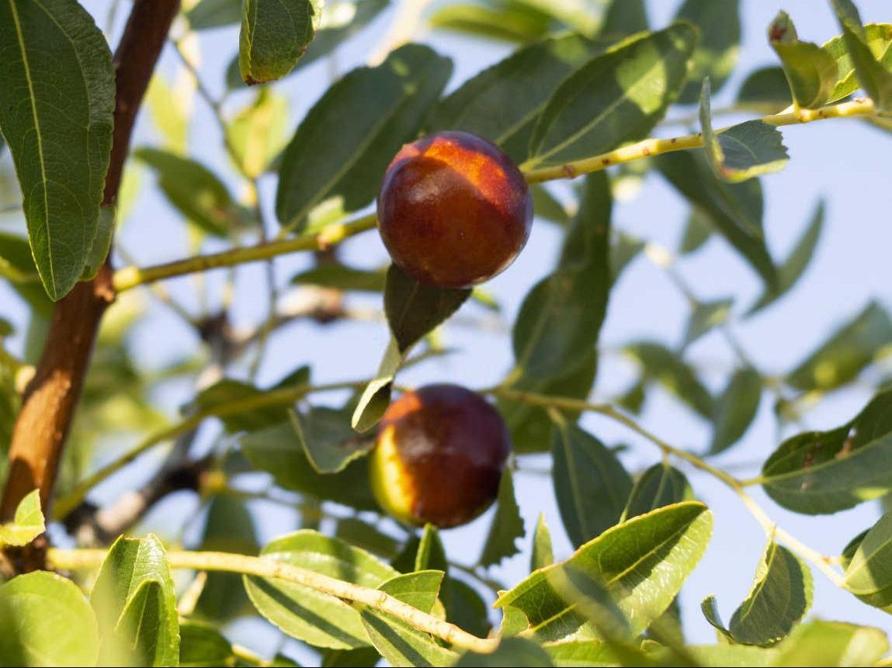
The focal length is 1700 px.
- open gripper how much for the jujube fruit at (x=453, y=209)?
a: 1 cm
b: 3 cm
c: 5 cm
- b: 3 cm
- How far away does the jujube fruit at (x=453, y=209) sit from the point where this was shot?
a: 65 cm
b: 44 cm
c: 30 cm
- c: 30 cm
